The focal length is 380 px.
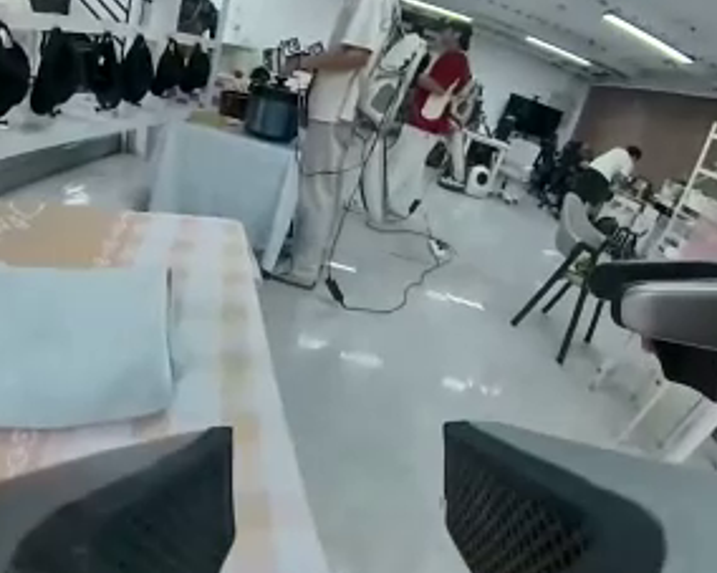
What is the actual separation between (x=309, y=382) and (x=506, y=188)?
4.963 metres

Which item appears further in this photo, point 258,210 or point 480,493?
point 258,210

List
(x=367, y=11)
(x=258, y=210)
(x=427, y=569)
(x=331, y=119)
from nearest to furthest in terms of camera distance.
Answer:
(x=427, y=569) < (x=367, y=11) < (x=331, y=119) < (x=258, y=210)

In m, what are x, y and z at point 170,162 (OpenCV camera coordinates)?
(-0.850, -0.546, 1.543)

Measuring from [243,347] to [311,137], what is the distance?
130.5 centimetres

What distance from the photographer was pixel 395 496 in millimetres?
1089

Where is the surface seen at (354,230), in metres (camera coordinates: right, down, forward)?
(-0.026, -0.401, 2.727)

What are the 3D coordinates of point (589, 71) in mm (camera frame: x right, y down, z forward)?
(3789, -3366, 5045)

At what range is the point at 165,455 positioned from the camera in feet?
0.247

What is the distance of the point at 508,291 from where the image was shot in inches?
100.41

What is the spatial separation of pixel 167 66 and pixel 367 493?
6.184ft

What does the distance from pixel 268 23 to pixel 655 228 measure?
5.954 m

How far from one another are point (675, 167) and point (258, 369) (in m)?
6.058

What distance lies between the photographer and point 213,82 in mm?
1816

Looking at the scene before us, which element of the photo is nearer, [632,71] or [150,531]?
[150,531]

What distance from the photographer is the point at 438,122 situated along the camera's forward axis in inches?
109.25

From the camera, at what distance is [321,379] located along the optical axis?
4.625 feet

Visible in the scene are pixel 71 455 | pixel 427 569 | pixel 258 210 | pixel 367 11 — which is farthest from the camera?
pixel 258 210

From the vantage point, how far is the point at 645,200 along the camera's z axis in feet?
14.942

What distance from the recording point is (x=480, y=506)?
8.1 cm

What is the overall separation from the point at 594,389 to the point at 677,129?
4743 millimetres

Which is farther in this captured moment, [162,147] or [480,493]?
[162,147]

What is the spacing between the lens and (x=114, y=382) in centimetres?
28.5
